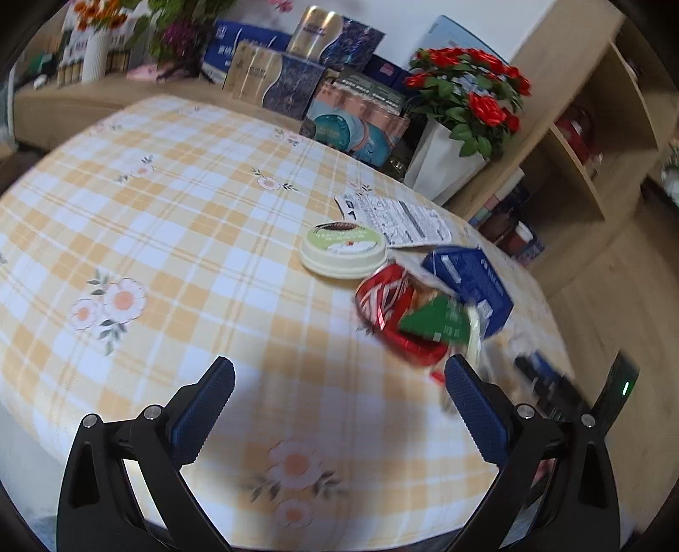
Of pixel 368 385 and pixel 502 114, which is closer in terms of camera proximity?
pixel 368 385

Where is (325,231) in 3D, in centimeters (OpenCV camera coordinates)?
(-1.2, -5.1, 25.7)

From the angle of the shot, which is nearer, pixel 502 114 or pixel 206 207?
pixel 206 207

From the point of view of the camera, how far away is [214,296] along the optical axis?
0.192m

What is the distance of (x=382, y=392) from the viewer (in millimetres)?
209

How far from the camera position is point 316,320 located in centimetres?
22.5

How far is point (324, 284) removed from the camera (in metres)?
0.253

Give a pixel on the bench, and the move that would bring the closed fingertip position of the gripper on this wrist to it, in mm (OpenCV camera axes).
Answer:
[170, 221], offset (-161, -93, 79)

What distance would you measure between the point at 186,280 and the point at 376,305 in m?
0.157

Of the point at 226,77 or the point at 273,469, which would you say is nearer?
the point at 273,469

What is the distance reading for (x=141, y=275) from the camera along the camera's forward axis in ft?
0.551

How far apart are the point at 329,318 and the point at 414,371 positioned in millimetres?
99

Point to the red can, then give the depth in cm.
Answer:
(382, 306), 20.9 cm

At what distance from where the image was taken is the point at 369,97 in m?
0.516

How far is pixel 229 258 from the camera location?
0.219 m

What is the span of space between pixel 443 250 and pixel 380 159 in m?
0.289

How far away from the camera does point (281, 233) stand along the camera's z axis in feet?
0.879

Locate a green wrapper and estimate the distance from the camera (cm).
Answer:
(437,323), 19.3 cm

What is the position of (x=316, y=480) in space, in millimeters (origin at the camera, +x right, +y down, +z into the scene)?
(-15, 136, 141)

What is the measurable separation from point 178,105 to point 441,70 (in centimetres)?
52.9
